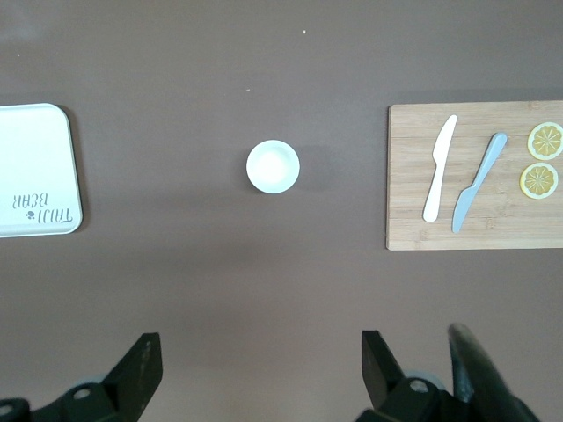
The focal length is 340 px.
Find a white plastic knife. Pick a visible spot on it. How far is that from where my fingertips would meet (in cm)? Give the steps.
Where the fingertips would meet: pixel (261, 336), depth ≈ 16.4 cm
White plastic knife: pixel (444, 138), depth ≈ 53.7 cm
Forward = object depth − fingertip depth = 53.7 − 16.4 = 37.3 cm
Right of the fingertips ≈ 26.6 cm
Down from the fingertips ≈ -17.7 cm
Straight-line distance = √(forward² + right² + down²) = √(37.3² + 26.6² + (-17.7)²) = 49.1 cm
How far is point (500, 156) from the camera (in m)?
0.541
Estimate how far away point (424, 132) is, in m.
0.538
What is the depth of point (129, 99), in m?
0.559
